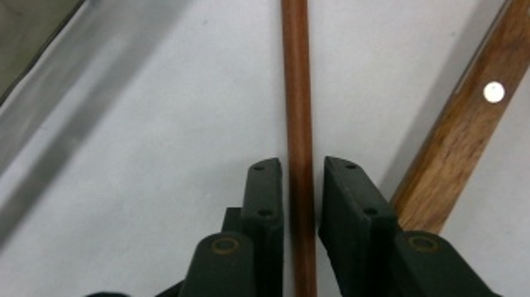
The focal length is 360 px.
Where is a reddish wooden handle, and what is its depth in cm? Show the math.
Position in the image: (444, 163)
Edges: (455, 91), (500, 116)
Span in pixels = sqrt((500 - 455)^2 + (116 - 91)^2) = 51 px
True span ≈ 1.5 cm
Distance = focal length * true span / span in pixels = 360 * 1.5 / 51 = 10.6 cm
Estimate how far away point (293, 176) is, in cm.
9.8
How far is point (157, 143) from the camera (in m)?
0.109
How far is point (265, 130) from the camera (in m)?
0.111
